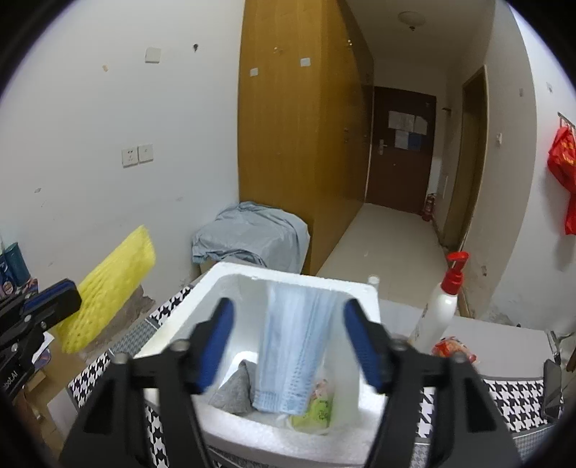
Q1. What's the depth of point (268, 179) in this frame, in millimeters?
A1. 1413

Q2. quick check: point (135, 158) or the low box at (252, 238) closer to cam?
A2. point (135, 158)

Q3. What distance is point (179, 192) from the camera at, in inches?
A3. 42.9

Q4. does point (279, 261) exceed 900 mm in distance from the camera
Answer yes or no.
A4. yes

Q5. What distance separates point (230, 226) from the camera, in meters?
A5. 1.294

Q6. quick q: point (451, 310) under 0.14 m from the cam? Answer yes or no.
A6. no

